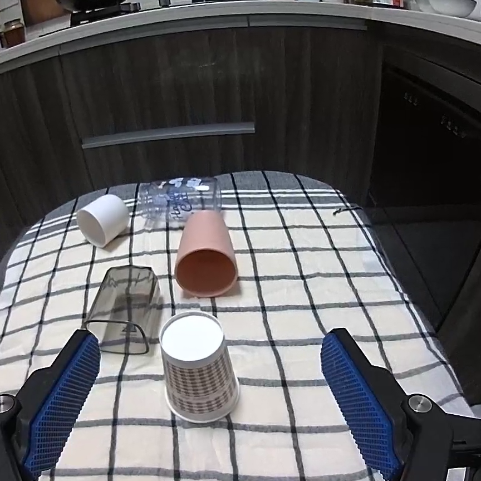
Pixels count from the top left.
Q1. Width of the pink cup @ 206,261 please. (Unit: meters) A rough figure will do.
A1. Best guess: 0.06 m.

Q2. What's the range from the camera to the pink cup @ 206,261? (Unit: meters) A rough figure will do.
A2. Looks like 0.43 m.

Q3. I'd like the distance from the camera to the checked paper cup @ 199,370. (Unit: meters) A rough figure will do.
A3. 0.25 m from the camera.

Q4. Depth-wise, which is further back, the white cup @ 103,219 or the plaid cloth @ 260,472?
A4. The white cup is further.

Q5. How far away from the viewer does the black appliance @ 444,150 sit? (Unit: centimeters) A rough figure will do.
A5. Somewhere near 61 cm.

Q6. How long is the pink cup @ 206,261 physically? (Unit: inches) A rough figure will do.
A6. That's around 5 in.

